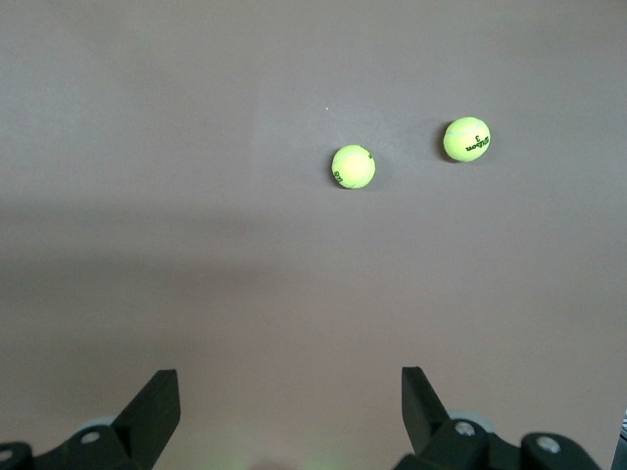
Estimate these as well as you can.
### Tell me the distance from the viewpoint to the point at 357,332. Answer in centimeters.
Looks like 67.4 centimeters.

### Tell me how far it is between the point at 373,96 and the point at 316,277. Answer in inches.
Best guess: 12.4 inches.

